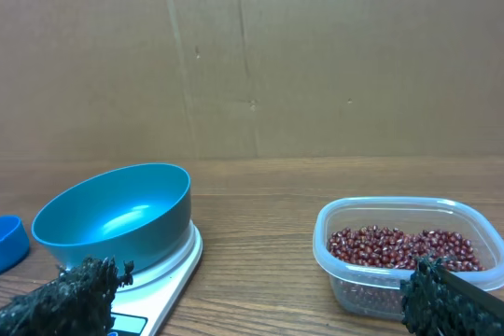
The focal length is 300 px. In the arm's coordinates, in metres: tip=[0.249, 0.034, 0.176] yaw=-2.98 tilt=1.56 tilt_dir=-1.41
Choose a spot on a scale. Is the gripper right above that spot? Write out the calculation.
Scale: at (144, 302)
Spot straight below the gripper: below the picture
Offset right in the picture ≈ -0.140 m
Offset up in the picture ≈ 0.143 m
Picture right, in the arm's axes = (cos(yaw), sin(yaw)) = (cos(-2.98), sin(-2.98)) = (-0.987, -0.161)
Picture up, in the arm's axes = (-sin(yaw), cos(yaw)) = (0.161, -0.987)
Move = offset right × picture right + offset up × picture up = -0.140 × (-0.987, -0.161) + 0.143 × (0.161, -0.987) = (0.161, -0.119) m
New position = tip + move = (0.249, 0.034) + (0.161, -0.119) = (0.410, -0.085) m
Distance to move = √(0.161² + (-0.119)²) = 0.200 m
Lined up (within 0.02 m)? 0.200 ≥ 0.02, so no
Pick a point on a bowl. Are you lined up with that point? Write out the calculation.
Bowl: at (117, 218)
Spot straight below the gripper: below the picture
Offset right in the picture ≈ -0.216 m
Offset up in the picture ≈ 0.265 m
Picture right, in the arm's axes = (cos(yaw), sin(yaw)) = (cos(-2.98), sin(-2.98)) = (-0.987, -0.161)
Picture up, in the arm's axes = (-sin(yaw), cos(yaw)) = (0.161, -0.987)
Move = offset right × picture right + offset up × picture up = -0.216 × (-0.987, -0.161) + 0.265 × (0.161, -0.987) = (0.256, -0.227) m
New position = tip + move = (0.249, 0.034) + (0.256, -0.227) = (0.505, -0.193) m
Distance to move = √(0.256² + (-0.227)²) = 0.342 m
Lined up (within 0.02 m)? 0.342 ≥ 0.02, so no
